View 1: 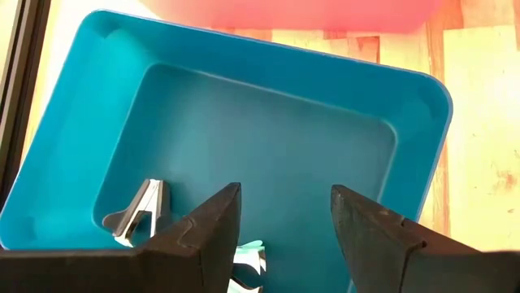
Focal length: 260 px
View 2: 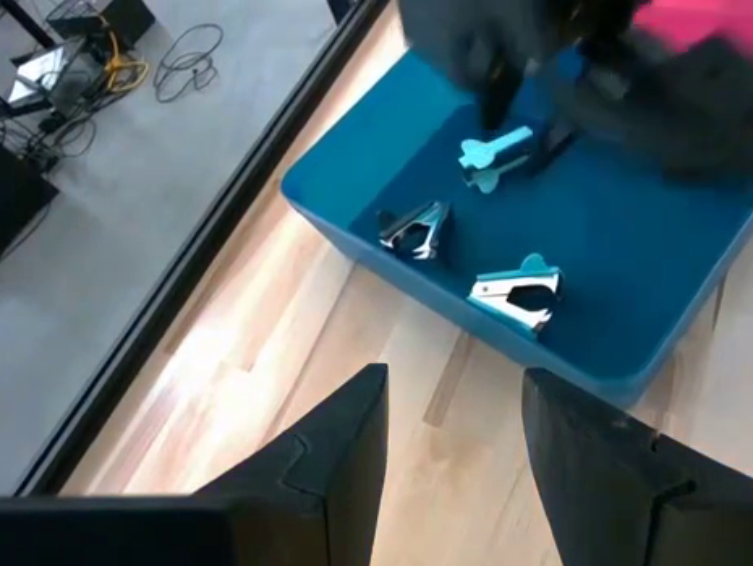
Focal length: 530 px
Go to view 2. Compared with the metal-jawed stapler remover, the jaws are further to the left in the image.
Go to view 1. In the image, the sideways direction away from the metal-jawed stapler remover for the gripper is right.
